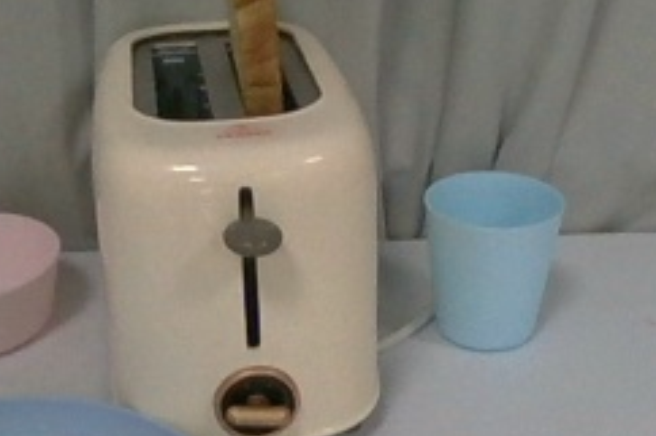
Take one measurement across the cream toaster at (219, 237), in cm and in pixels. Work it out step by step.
Real size ≈ 12.6 cm
Opposite edges: (102, 244), (379, 229)
Size in pixels = √((379 − 102)² + (244 − 229)²) = 277 px
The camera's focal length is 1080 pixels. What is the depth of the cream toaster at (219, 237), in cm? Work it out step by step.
Distance = focal length × real size / size in pixels = 1080 × 12.6 / 277 = 49.1 cm
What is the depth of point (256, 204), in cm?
46.4
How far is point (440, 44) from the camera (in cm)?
65.2
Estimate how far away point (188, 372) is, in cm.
49.9
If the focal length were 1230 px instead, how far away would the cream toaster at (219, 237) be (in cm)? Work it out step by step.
Distance = focal length × real size / size in pixels = 1230 × 12.6 / 277 = 55.9 cm
